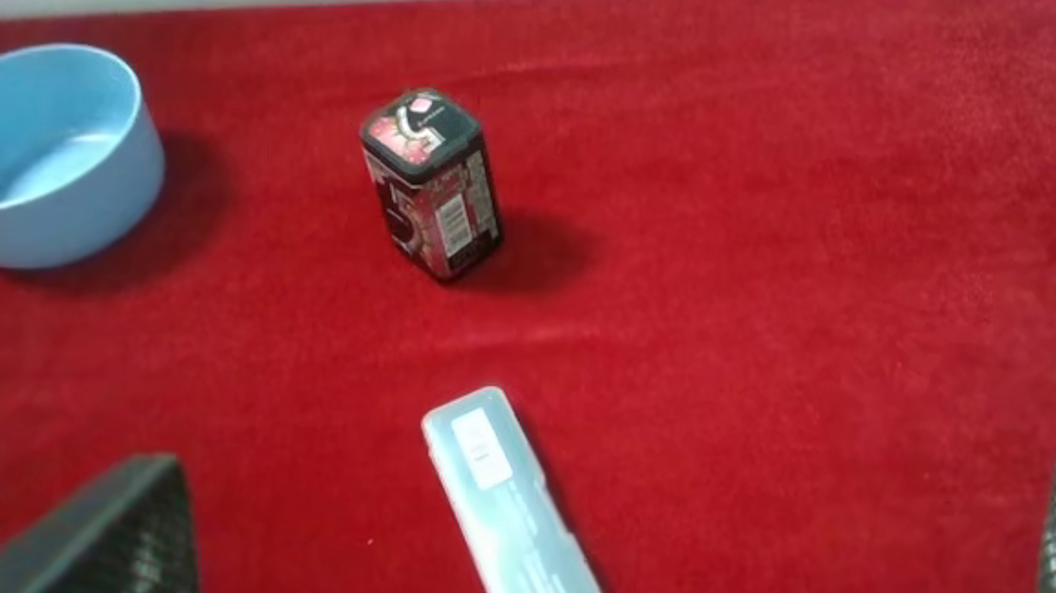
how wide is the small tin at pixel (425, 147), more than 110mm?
no
